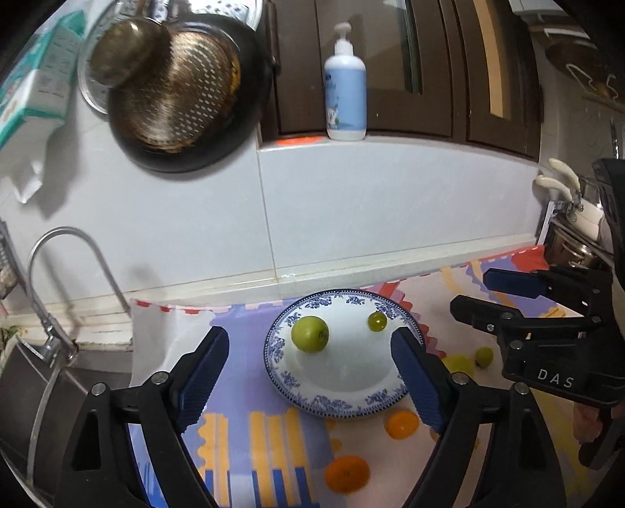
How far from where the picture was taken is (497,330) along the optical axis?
0.101 metres

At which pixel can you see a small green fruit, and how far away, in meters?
(483,356), 0.242 meters

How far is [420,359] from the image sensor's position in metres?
0.084

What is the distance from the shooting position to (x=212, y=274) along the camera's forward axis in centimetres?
36.8

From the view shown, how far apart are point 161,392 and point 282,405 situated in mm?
222

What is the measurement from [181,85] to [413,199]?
368 mm

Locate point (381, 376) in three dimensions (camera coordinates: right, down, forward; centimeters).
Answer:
(9.0, 13.8, 26.7)

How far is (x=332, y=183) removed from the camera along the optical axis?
1.059 feet

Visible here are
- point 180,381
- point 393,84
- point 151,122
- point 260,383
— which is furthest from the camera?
point 393,84

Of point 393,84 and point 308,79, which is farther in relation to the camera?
point 393,84

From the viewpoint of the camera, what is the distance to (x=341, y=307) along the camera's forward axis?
375mm

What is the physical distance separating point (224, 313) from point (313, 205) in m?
0.226

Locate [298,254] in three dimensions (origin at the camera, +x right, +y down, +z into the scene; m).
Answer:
(-0.017, -0.018, 0.376)

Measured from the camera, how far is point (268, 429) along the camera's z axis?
0.221 meters

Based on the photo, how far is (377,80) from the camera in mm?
312

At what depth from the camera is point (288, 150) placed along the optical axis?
0.288m

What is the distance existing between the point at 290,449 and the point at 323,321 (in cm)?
16.6

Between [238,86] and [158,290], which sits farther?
[158,290]
